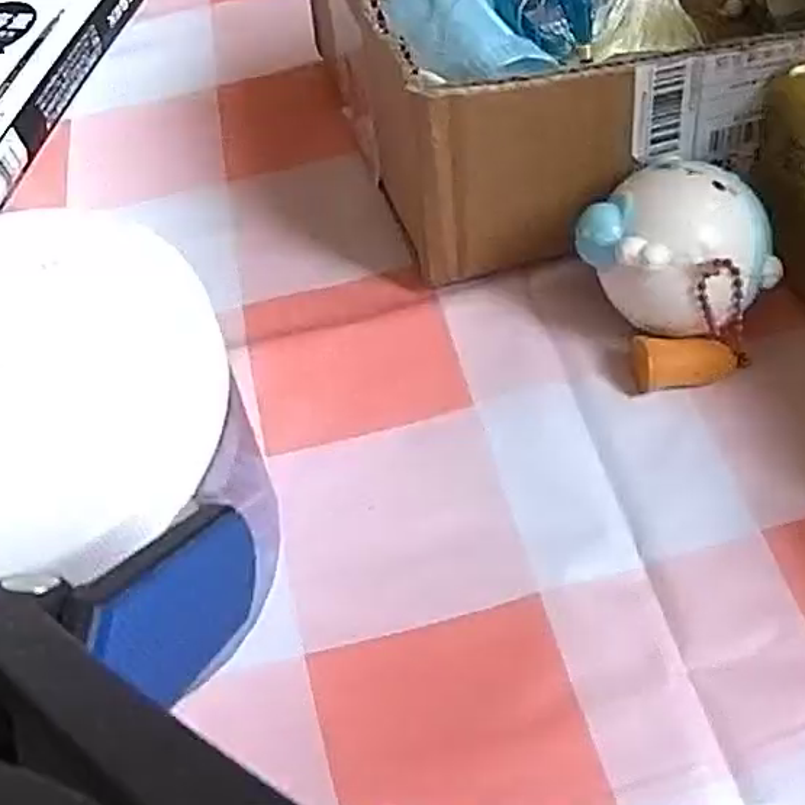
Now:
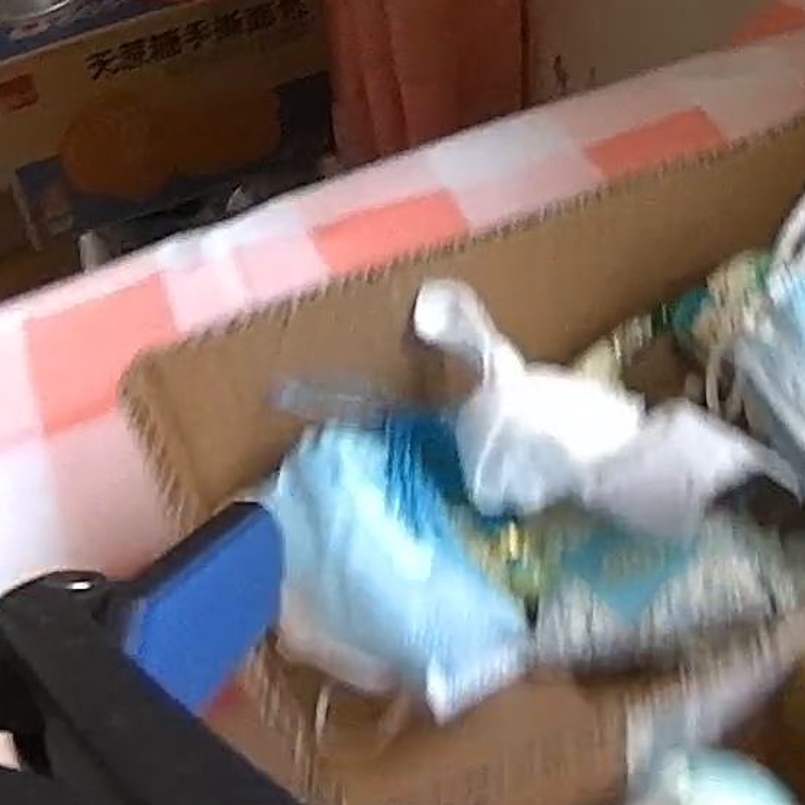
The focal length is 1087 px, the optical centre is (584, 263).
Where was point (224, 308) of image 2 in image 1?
out of view
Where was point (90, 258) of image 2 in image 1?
hidden
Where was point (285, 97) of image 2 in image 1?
out of view
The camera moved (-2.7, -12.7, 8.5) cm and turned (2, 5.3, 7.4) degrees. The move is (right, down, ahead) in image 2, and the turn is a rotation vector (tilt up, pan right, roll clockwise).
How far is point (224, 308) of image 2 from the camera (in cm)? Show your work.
In image 1: out of view, so can't triangulate
Depth by eye ≈ 35.8 cm
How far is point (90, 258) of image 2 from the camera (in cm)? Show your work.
In image 1: hidden, so can't triangulate
Depth by eye ≈ 96.8 cm
